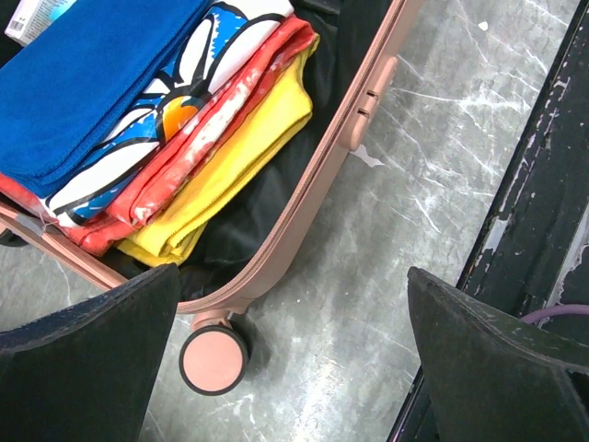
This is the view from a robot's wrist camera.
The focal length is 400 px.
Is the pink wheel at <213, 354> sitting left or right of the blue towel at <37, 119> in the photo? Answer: right
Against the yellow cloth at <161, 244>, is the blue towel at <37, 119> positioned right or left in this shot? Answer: left
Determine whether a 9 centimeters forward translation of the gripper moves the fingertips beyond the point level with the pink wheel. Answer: yes
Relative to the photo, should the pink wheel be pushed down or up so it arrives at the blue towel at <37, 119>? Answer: up
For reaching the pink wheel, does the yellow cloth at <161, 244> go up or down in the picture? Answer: down
